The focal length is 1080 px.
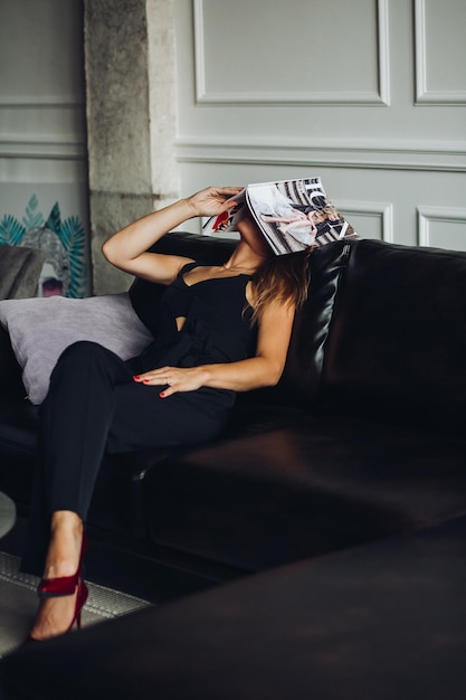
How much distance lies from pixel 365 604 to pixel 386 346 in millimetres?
1488

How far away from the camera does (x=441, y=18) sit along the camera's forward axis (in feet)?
11.7

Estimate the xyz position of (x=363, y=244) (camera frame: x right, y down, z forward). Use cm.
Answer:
(34, -27, 278)

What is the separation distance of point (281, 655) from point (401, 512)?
1007 mm

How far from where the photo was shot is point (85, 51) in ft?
15.0

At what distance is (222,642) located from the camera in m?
1.03

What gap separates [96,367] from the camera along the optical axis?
2.43 meters

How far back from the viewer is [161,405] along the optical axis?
2.54 m

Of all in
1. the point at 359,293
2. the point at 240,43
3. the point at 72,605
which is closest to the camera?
the point at 72,605

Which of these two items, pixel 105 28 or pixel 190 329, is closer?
pixel 190 329

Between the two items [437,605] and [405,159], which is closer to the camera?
[437,605]

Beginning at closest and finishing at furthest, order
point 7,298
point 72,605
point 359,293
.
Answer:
point 72,605
point 359,293
point 7,298

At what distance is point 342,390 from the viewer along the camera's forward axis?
2660 millimetres

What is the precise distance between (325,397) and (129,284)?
2119 millimetres

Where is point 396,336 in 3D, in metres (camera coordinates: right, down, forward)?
(0.39, -0.03, 2.56)

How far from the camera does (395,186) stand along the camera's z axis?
12.6 feet

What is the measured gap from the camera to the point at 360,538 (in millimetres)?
2016

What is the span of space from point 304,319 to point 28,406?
2.49 feet

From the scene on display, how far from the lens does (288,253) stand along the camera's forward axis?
2734 mm

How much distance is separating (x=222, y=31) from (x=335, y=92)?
0.64 meters

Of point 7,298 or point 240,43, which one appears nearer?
point 7,298

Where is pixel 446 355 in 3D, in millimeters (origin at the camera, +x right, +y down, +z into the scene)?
(489, 12, 2477)

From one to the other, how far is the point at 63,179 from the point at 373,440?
3053 millimetres
